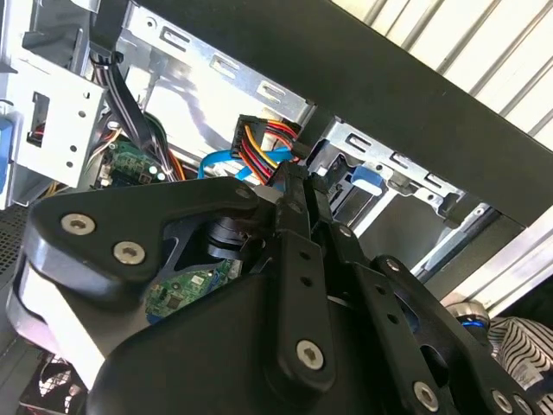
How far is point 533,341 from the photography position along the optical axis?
654 millimetres

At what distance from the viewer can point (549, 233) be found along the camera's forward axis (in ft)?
1.297

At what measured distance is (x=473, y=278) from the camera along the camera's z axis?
437mm

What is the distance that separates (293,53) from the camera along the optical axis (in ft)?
0.448

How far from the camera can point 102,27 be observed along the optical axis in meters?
0.136

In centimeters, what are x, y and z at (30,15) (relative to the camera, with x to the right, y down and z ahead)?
(-10.3, -7.9, 14.2)

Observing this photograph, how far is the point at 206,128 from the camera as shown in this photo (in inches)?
13.23

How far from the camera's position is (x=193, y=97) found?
32.0 centimetres

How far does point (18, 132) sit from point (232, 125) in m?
0.192

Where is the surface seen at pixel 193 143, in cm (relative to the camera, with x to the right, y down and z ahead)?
(-8.2, -6.2, 34.4)

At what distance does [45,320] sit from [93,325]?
0.019m

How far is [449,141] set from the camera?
6.10 inches

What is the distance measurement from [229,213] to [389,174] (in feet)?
0.348

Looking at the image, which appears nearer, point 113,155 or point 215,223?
point 215,223

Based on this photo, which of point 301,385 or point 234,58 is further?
point 234,58

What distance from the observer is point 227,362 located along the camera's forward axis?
0.212ft

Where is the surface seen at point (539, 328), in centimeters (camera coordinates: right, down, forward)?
(52.4, 24.4, 67.0)

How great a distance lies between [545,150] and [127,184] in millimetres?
330

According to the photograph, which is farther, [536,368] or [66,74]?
[536,368]

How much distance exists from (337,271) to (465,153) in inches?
3.66

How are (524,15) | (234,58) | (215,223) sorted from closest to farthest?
1. (215,223)
2. (234,58)
3. (524,15)

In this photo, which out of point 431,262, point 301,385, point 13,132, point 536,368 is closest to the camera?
point 301,385

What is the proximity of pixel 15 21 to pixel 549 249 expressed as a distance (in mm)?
530
